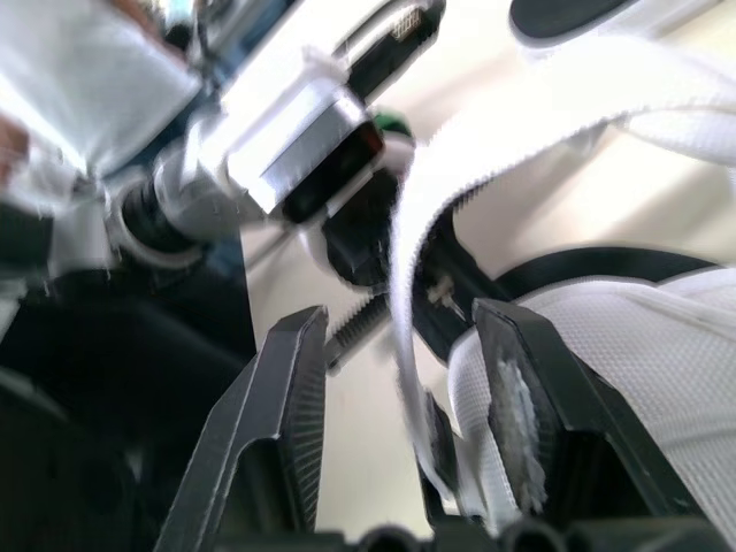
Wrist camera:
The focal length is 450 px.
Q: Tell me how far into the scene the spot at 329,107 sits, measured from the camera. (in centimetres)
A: 11.6 cm
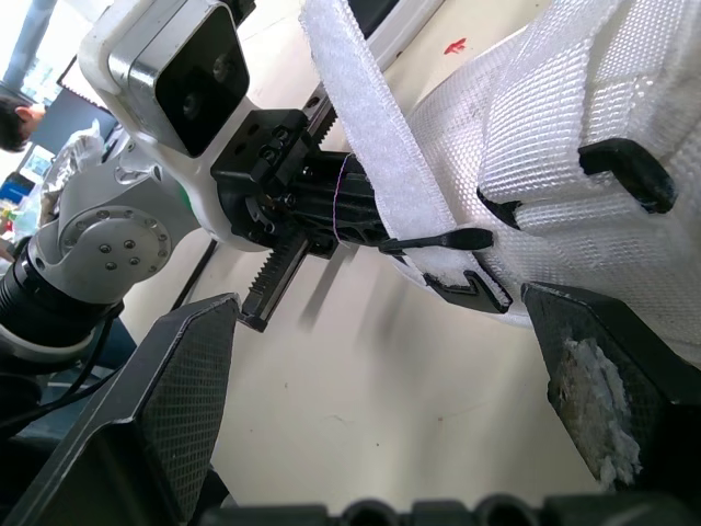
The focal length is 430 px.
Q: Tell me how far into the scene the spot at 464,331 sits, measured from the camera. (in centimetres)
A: 16.6 cm
